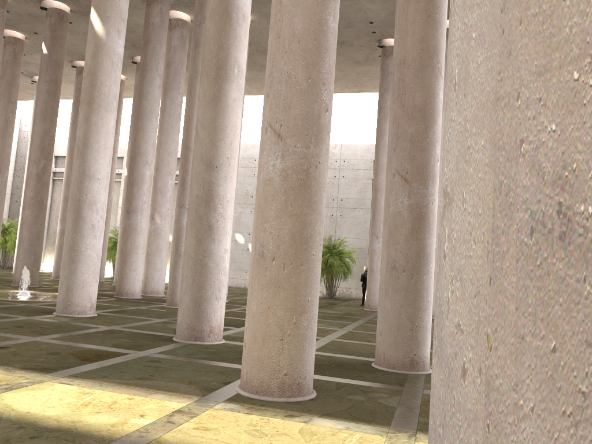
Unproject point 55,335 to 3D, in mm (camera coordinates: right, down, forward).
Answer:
(-3868, 1820, 8256)

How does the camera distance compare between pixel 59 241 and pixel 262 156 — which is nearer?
pixel 262 156

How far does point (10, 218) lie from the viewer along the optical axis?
3329 centimetres

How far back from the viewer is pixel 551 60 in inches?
42.4

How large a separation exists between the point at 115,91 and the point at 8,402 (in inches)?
334

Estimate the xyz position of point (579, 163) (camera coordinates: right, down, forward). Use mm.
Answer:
(565, -116, 1021)

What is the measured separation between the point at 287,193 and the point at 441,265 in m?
4.15

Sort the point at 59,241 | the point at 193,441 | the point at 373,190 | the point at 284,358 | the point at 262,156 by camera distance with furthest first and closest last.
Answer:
1. the point at 59,241
2. the point at 373,190
3. the point at 262,156
4. the point at 284,358
5. the point at 193,441

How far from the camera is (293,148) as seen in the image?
18.0ft

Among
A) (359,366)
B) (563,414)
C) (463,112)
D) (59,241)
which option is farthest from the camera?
(59,241)

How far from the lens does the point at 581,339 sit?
98 centimetres

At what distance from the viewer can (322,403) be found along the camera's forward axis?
5.24 metres

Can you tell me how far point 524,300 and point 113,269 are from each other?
1158 inches

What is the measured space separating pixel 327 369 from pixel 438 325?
19.7 feet

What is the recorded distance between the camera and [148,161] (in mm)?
16991

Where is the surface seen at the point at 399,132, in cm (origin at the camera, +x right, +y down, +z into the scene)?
(155, -134, 769)

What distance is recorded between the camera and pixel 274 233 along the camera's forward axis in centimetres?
542

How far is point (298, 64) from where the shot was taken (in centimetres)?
556

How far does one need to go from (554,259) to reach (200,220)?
26.0ft

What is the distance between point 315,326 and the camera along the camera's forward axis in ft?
18.3

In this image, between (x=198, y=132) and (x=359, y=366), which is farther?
(x=198, y=132)

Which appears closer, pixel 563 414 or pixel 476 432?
pixel 563 414

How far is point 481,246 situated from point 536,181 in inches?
7.3
